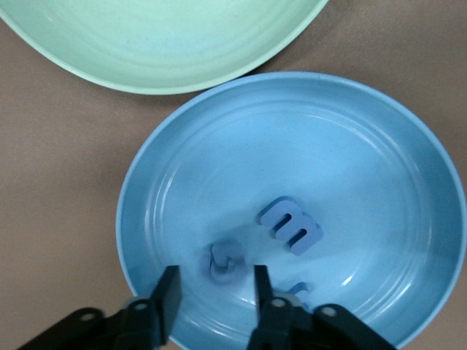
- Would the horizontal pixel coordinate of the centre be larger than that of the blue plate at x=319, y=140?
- No.
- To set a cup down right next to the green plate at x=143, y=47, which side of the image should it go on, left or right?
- Left.
